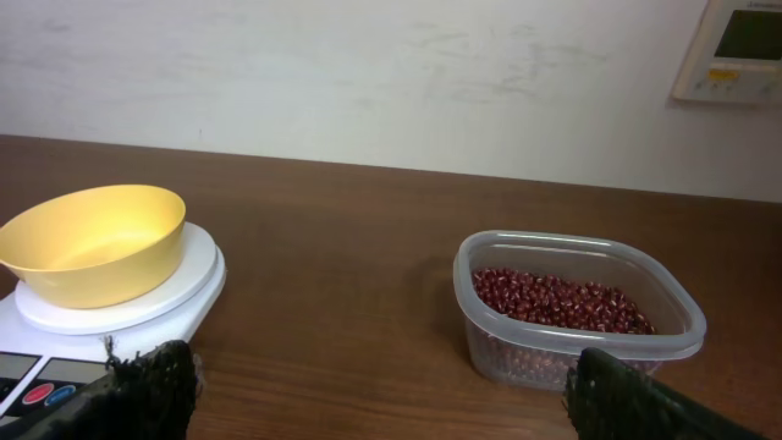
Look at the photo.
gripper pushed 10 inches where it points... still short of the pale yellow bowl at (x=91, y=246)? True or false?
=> False.
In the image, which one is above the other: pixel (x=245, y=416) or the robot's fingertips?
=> The robot's fingertips.
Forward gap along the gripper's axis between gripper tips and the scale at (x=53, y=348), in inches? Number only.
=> 5
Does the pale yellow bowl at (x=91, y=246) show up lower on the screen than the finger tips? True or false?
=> False.
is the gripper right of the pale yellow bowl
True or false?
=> True.
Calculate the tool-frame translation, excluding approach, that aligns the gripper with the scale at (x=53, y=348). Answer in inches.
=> left by 9 and down by 5
